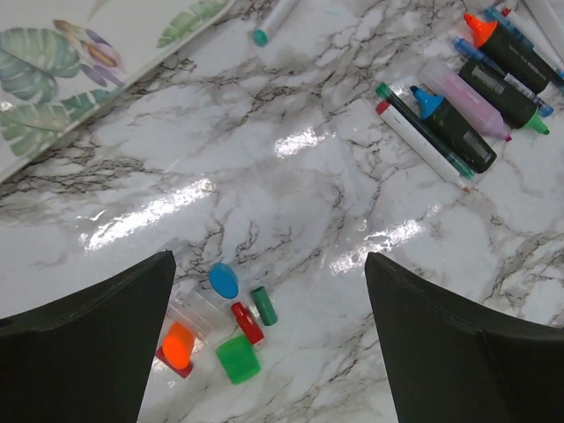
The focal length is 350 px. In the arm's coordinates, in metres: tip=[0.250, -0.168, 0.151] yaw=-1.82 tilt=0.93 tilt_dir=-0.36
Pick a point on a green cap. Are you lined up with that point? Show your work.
Green cap: pixel (235, 354)
Where the gripper would land if lowered straight down: (251, 246)
Offset right in the picture ≈ -0.013 m
Offset up in the picture ≈ -0.084 m
Picture right, in the arm's axes = (cos(yaw), sin(yaw)) = (cos(-1.82), sin(-1.82)) = (-0.247, -0.969)
Picture up, in the arm's axes = (-sin(yaw), cos(yaw)) = (0.969, -0.247)
Move = offset right × picture right + offset up × picture up = -0.013 × (-0.247, -0.969) + (-0.084) × (0.969, -0.247) = (-0.078, 0.033) m
New position = tip + move = (0.250, -0.168) + (-0.078, 0.033) = (0.172, -0.135) m
Length of the move = √((-0.078)² + 0.033²) = 0.085 m
Lined up (within 0.02 m)? 0.085 ≥ 0.02, so no
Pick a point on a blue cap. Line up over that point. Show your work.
Blue cap: pixel (224, 281)
Where the gripper would land if lowered straight down: (251, 246)
Offset right in the picture ≈ -0.022 m
Offset up in the picture ≈ -0.024 m
Picture right, in the arm's axes = (cos(yaw), sin(yaw)) = (cos(-1.82), sin(-1.82)) = (-0.247, -0.969)
Picture up, in the arm's axes = (-sin(yaw), cos(yaw)) = (0.969, -0.247)
Move = offset right × picture right + offset up × picture up = -0.022 × (-0.247, -0.969) + (-0.024) × (0.969, -0.247) = (-0.018, 0.027) m
New position = tip + move = (0.250, -0.168) + (-0.018, 0.027) = (0.232, -0.141) m
Length of the move = √((-0.018)² + 0.027²) = 0.032 m
Lined up before moving (within 0.02 m)? 0.032 ≥ 0.02, so no
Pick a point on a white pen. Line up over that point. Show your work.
White pen: pixel (386, 110)
Where the gripper would land if lowered straight down: (251, 246)
Offset right in the picture ≈ 0.112 m
Offset up in the picture ≈ 0.113 m
Picture right, in the arm's axes = (cos(yaw), sin(yaw)) = (cos(-1.82), sin(-1.82)) = (-0.247, -0.969)
Picture up, in the arm's axes = (-sin(yaw), cos(yaw)) = (0.969, -0.247)
Move = offset right × picture right + offset up × picture up = 0.112 × (-0.247, -0.969) + 0.113 × (0.969, -0.247) = (0.082, -0.136) m
New position = tip + move = (0.250, -0.168) + (0.082, -0.136) = (0.332, -0.304) m
Length of the move = √(0.082² + (-0.136)²) = 0.159 m
Lined up before moving (within 0.02 m)? 0.159 ≥ 0.02, so no
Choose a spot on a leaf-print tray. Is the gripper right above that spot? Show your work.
Leaf-print tray: pixel (71, 53)
Where the gripper would land if lowered straight down: (251, 246)
Offset right in the picture ≈ -0.135 m
Offset up in the picture ≈ 0.145 m
Picture right, in the arm's axes = (cos(yaw), sin(yaw)) = (cos(-1.82), sin(-1.82)) = (-0.247, -0.969)
Picture up, in the arm's axes = (-sin(yaw), cos(yaw)) = (0.969, -0.247)
Move = offset right × picture right + offset up × picture up = -0.135 × (-0.247, -0.969) + 0.145 × (0.969, -0.247) = (0.174, 0.095) m
New position = tip + move = (0.250, -0.168) + (0.174, 0.095) = (0.424, -0.073) m
Length of the move = √(0.174² + 0.095²) = 0.198 m
Lined up (within 0.02 m)? 0.198 ≥ 0.02, so no
